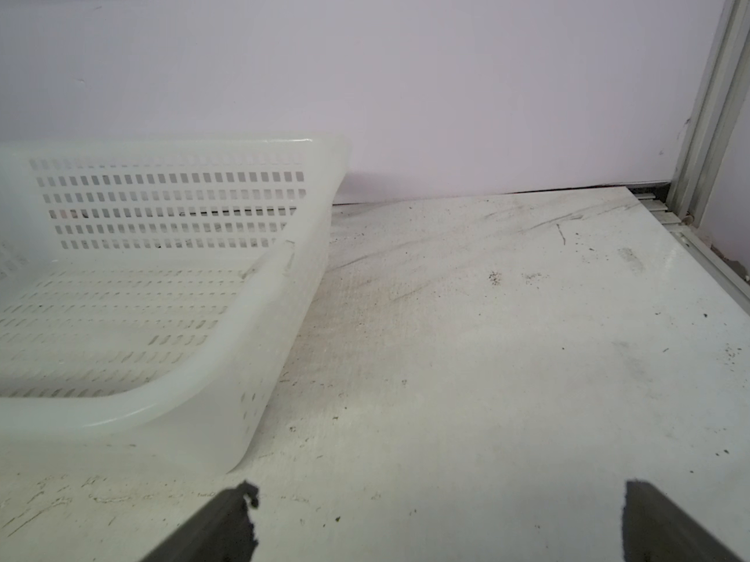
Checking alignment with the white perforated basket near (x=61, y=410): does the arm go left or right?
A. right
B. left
B

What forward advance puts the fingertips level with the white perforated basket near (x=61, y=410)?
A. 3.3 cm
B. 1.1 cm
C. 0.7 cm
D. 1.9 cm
A

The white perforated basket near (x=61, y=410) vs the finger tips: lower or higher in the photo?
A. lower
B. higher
B

